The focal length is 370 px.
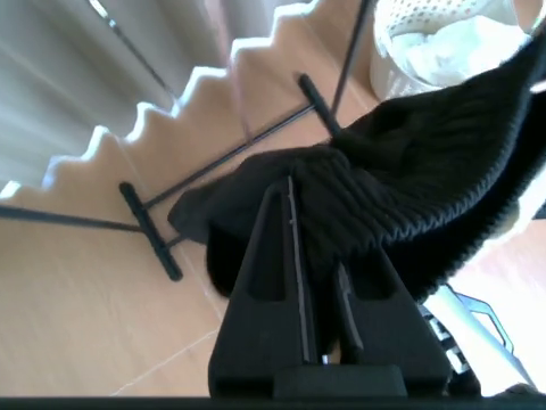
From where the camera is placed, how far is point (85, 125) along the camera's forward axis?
1.313 metres

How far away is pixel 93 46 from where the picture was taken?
999 mm

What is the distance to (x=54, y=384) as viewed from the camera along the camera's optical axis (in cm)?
129.5

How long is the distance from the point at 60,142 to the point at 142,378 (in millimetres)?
864

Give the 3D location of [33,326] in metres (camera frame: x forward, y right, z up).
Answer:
(1.338, -0.864, -0.438)

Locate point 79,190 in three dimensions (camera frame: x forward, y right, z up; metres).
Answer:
(1.399, -0.729, 0.054)

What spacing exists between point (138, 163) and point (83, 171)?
0.214 metres

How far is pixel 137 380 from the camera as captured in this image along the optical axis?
50.36 inches

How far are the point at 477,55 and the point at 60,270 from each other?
4.994ft

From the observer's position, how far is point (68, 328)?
4.357 feet

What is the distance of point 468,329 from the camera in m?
1.013

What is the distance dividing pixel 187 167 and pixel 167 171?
0.242ft

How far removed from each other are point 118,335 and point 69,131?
73.0 cm

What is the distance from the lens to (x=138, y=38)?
1.008 m

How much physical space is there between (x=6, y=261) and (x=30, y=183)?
11.94 inches

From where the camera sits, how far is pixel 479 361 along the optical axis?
3.262ft

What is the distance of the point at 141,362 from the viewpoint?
129.0cm

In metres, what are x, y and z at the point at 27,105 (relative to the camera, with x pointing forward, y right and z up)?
(1.056, -0.697, 0.283)
